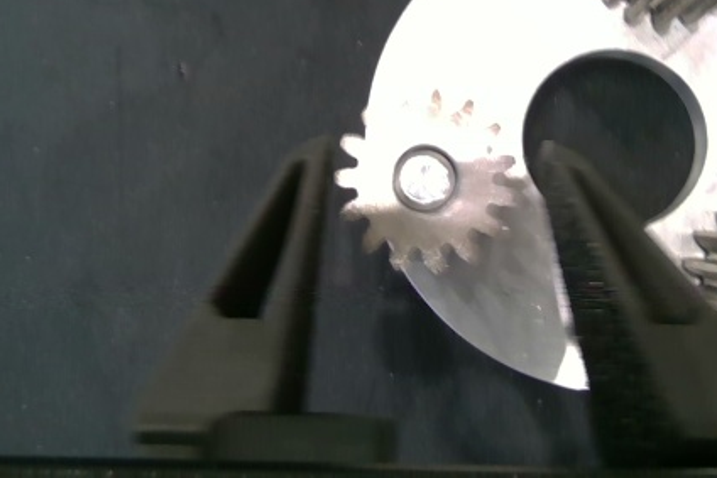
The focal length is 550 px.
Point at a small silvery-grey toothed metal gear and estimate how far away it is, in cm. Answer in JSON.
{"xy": [425, 179], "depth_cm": 12.0}
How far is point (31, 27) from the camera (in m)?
0.173
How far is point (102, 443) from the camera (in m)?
0.162
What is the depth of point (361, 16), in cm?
16.9
